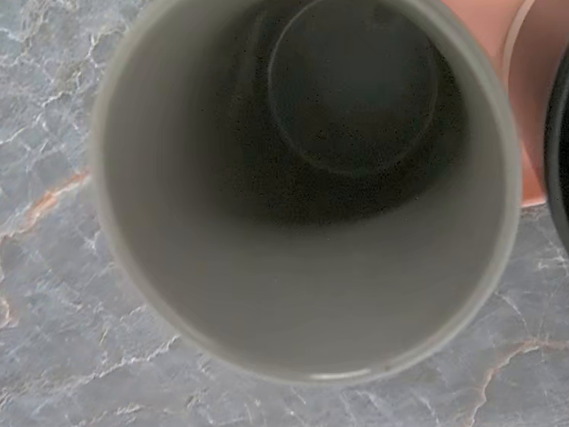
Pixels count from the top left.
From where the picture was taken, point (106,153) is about 10.1 cm away.
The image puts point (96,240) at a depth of 25.5 cm.
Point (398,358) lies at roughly 10.2 cm from the camera.
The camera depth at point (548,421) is 23.8 cm.
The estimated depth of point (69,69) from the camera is 22.5 cm.
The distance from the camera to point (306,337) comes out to 11.5 cm.
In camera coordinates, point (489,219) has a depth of 9.2 cm.
